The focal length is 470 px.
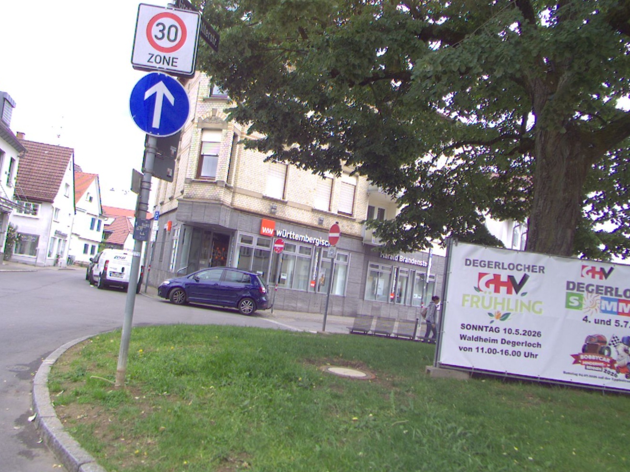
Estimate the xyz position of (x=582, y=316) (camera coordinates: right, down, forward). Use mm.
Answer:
(3905, 1149, 7009)

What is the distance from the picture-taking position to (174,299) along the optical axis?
1663cm

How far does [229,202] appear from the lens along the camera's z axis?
19.7 metres

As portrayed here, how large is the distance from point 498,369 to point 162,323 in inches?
290

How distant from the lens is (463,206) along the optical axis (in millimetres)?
12722

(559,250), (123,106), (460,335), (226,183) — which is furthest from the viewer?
(226,183)

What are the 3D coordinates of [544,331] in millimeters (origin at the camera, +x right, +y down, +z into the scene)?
(3354, 1353, 6986)

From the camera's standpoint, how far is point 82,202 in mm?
49700

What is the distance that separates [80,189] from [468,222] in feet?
156

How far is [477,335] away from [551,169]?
128 inches

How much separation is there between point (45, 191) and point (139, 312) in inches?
1153

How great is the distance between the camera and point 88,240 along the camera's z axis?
52794mm

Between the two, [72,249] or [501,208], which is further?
[72,249]

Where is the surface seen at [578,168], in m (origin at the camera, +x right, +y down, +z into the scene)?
(4.41, -1.09, 8.13)

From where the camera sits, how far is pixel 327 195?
2315 cm

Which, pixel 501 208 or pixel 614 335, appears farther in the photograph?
pixel 501 208

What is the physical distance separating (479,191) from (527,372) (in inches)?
324

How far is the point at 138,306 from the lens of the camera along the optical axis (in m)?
14.1

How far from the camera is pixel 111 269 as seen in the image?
18985 mm

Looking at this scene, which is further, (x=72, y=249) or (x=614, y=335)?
(x=72, y=249)

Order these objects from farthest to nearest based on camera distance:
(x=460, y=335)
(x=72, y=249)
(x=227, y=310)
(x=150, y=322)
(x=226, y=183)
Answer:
(x=72, y=249) > (x=226, y=183) > (x=227, y=310) > (x=150, y=322) > (x=460, y=335)

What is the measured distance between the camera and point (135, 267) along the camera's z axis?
1953 centimetres

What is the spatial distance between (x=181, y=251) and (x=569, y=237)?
16.3 meters
